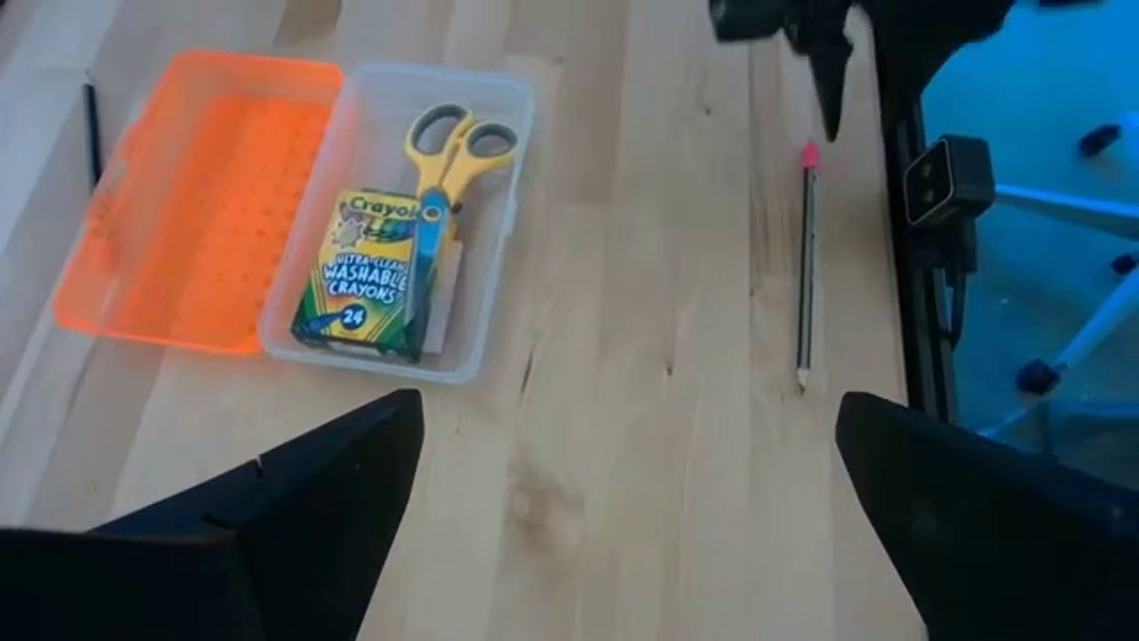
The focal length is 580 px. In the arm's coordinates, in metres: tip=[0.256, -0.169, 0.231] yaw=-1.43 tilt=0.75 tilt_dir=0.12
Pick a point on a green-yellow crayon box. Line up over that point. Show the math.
Green-yellow crayon box: at (349, 319)
Going straight down, the gripper lands at: (587, 523)
Error right in the image ≈ -0.137 m
Error up in the image ≈ 0.108 m
Image right, in the arm's axes = (cos(yaw), sin(yaw)) = (cos(-1.43), sin(-1.43)) = (0.140, -0.990)
Image up, in the arm's axes = (-sin(yaw), cos(yaw)) = (0.990, 0.140)
Move = error right × image right + error up × image up = -0.137 × (0.140, -0.990) + 0.108 × (0.990, 0.140) = (0.088, 0.151) m
New position = tip + move = (0.256, -0.169) + (0.088, 0.151) = (0.344, -0.018) m
Distance to move = √(0.088² + 0.151²) = 0.175 m
Lined up to begin with (within 0.02 m)? 0.175 ≥ 0.02, so no
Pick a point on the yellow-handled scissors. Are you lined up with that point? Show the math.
Yellow-handled scissors: at (476, 152)
Going straight down, the gripper lands at: (587, 523)
Error right in the image ≈ -0.078 m
Error up in the image ≈ 0.249 m
Image right, in the arm's axes = (cos(yaw), sin(yaw)) = (cos(-1.43), sin(-1.43)) = (0.140, -0.990)
Image up, in the arm's axes = (-sin(yaw), cos(yaw)) = (0.990, 0.140)
Move = error right × image right + error up × image up = -0.078 × (0.140, -0.990) + 0.249 × (0.990, 0.140) = (0.236, 0.112) m
New position = tip + move = (0.256, -0.169) + (0.236, 0.112) = (0.492, -0.057) m
Distance to move = √(0.236² + 0.112²) = 0.261 m
Lined up (within 0.02 m)? 0.261 ≥ 0.02, so no
